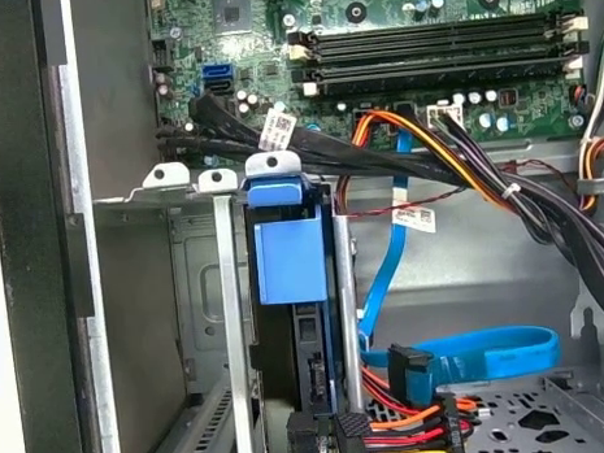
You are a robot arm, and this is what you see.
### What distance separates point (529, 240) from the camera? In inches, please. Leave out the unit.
12.4

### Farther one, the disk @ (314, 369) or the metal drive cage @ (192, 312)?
metal drive cage

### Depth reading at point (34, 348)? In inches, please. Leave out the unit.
5.9

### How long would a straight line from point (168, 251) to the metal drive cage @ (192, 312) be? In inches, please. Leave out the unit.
1.6

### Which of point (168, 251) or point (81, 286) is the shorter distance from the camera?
point (81, 286)

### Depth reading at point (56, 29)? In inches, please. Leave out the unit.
6.0

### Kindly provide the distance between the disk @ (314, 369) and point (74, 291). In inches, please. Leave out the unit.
3.1

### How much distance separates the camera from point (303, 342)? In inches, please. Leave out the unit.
6.7

